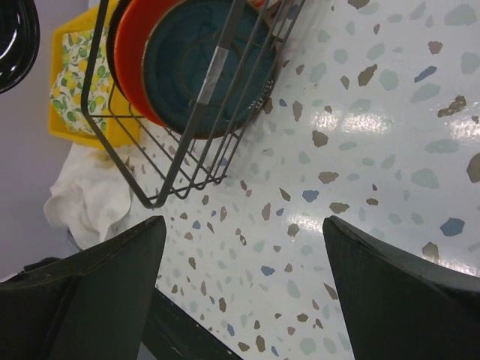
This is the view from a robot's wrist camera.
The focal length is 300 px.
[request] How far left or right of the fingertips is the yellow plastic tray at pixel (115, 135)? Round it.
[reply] left by 9 in
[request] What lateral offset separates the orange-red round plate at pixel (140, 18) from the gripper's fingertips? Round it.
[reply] left by 4 in
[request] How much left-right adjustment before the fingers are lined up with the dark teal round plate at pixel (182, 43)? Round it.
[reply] left by 2 in
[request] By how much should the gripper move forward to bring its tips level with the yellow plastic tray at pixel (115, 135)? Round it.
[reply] 12 in
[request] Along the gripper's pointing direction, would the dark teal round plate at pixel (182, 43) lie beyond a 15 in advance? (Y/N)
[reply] N
